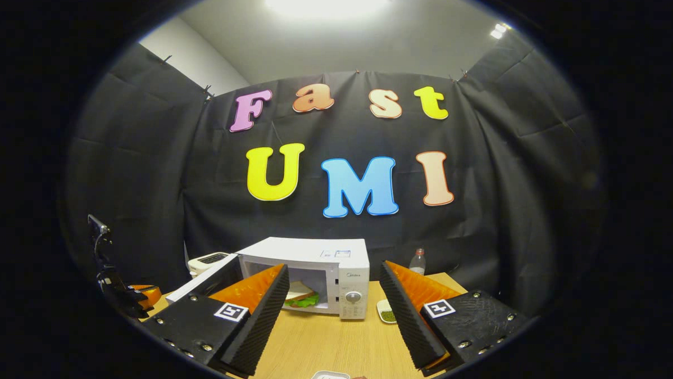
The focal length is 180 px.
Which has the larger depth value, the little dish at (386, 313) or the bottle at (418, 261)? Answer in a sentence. Out of the little dish at (386, 313) and the bottle at (418, 261), the one further from the camera is the bottle.
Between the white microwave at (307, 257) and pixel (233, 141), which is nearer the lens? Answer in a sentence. Looking at pixel (233, 141) and the white microwave at (307, 257), what sits nearer the lens is the white microwave at (307, 257).
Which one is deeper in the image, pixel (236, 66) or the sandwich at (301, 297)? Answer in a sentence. Between the sandwich at (301, 297) and pixel (236, 66), the object deeper in the scene is pixel (236, 66).
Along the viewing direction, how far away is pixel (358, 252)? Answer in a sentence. Measured from the camera, pixel (358, 252) is 52.5cm away.
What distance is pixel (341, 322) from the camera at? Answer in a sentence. The distance from the camera to pixel (341, 322) is 40.2cm.
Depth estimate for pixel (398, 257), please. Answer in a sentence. From the lens, pixel (398, 257) is about 74.5cm away.
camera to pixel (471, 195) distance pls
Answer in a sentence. Pixel (471, 195) appears at a camera distance of 74.1cm.
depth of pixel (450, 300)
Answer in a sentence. From where the picture was taken, pixel (450, 300) is about 6.7cm away.
